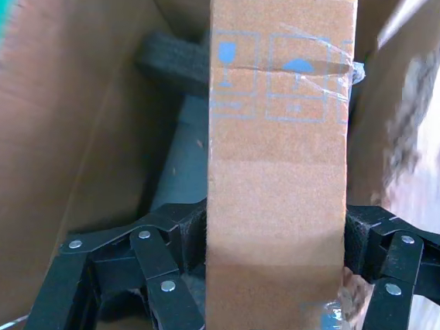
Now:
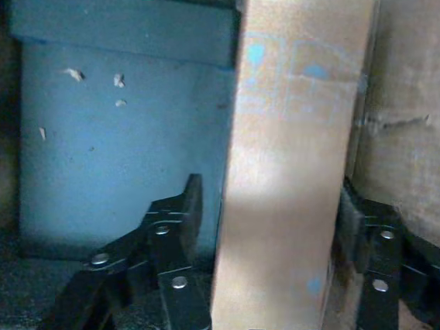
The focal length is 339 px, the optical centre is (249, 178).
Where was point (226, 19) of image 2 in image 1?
hidden
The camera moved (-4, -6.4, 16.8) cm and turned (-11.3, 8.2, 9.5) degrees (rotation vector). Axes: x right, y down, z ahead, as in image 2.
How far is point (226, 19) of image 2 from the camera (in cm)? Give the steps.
In image 1: hidden, so can't triangulate
Depth ~ 27.3 cm
